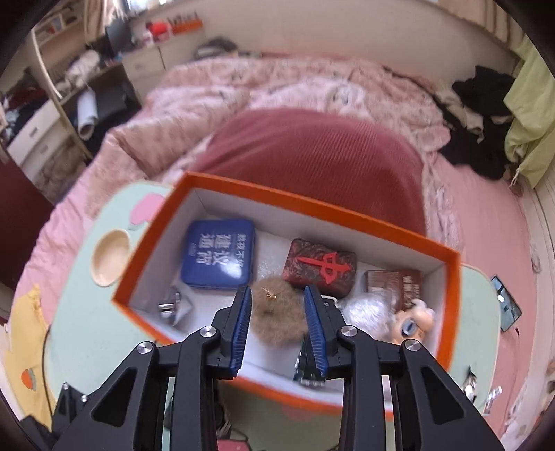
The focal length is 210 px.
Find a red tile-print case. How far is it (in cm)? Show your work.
Position in the image: (319, 267)
Opposite edges: (286, 260), (355, 277)
Size in pixels = √((355 − 286)² + (277 − 260)²) = 71 px
Physical size ≈ 6.3 cm
Depth = focal length × physical size ÷ size in pixels = 210 × 6.3 ÷ 71 = 18.6 cm
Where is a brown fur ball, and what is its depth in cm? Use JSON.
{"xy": [278, 312], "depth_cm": 16.9}
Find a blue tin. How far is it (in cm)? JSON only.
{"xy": [219, 257], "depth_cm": 19.0}
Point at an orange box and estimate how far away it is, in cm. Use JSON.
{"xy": [312, 205], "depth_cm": 16.8}
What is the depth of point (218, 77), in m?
0.576
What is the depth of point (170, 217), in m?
0.180
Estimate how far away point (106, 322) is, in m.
0.197
